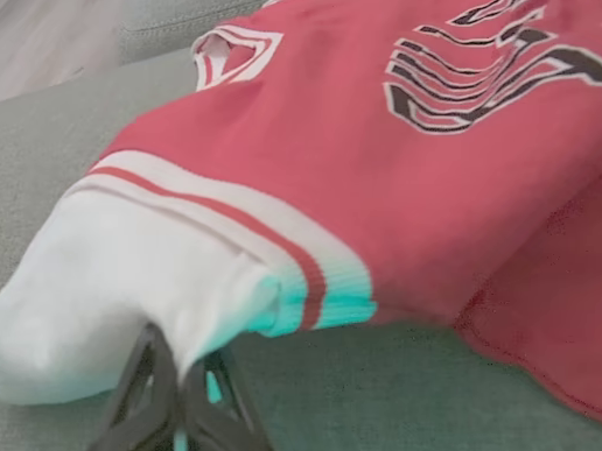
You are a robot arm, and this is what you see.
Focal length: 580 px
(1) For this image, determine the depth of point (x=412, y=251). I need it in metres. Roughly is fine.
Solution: 0.13
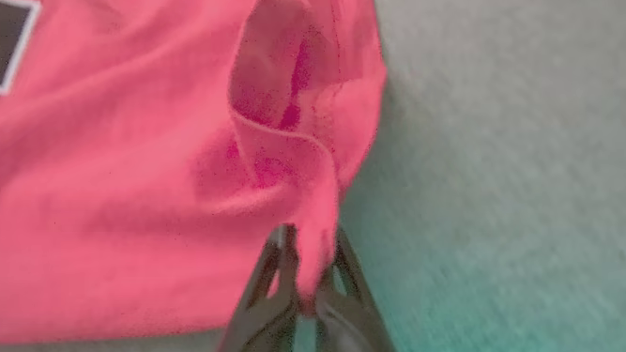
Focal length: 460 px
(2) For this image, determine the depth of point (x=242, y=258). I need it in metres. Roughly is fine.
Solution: 0.11
